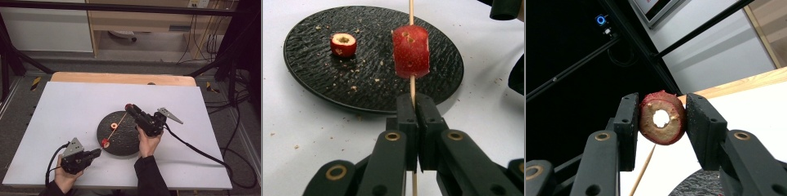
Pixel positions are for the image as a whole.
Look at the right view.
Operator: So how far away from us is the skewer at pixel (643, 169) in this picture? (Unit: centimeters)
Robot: 38.6 centimeters
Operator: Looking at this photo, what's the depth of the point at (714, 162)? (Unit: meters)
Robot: 0.079 meters
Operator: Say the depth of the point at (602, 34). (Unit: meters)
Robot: 1.451 meters
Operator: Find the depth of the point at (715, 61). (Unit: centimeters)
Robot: 158.5 centimeters
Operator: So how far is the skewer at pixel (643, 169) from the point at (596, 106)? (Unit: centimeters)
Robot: 104.2 centimeters
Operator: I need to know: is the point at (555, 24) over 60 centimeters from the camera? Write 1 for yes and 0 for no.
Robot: 1
